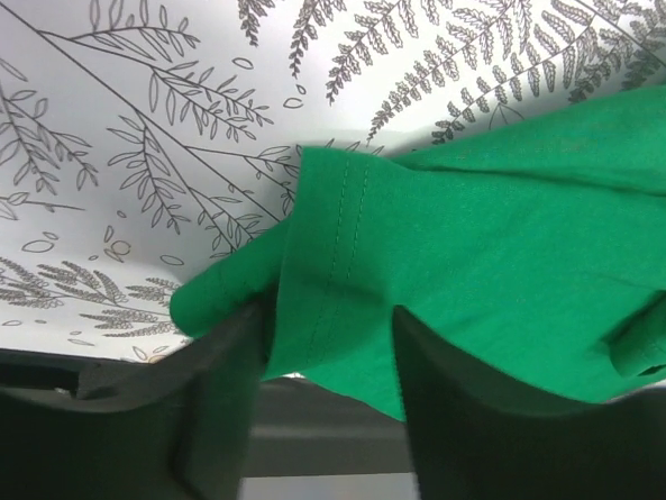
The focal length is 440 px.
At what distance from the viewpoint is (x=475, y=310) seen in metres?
0.19

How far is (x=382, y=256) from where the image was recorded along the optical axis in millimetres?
140

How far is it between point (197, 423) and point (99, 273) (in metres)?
0.09

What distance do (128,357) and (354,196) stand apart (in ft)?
0.40

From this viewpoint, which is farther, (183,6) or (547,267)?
(547,267)

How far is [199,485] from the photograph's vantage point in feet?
0.26

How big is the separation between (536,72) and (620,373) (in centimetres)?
21.3

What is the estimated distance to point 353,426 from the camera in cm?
27.5

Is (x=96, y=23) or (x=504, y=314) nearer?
(x=96, y=23)

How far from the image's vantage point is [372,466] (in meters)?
0.33

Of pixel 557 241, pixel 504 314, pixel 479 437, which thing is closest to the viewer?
pixel 479 437

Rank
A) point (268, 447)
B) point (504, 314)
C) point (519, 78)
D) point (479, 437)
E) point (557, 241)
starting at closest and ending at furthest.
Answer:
point (479, 437) → point (519, 78) → point (557, 241) → point (504, 314) → point (268, 447)

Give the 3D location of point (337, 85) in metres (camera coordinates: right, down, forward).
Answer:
(0.001, -0.044, 0.120)

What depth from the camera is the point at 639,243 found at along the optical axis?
17.1 centimetres

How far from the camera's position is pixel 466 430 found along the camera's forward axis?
2.58 inches

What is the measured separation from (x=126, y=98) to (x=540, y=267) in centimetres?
15.4

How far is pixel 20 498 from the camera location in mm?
39

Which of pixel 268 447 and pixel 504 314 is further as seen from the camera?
pixel 268 447

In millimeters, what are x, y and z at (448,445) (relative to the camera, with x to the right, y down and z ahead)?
(20, 34, 75)

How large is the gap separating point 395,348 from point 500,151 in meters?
0.07

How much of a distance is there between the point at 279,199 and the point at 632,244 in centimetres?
13.7

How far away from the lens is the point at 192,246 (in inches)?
5.79

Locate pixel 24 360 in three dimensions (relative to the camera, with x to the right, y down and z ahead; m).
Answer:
(-0.121, 0.043, 0.168)
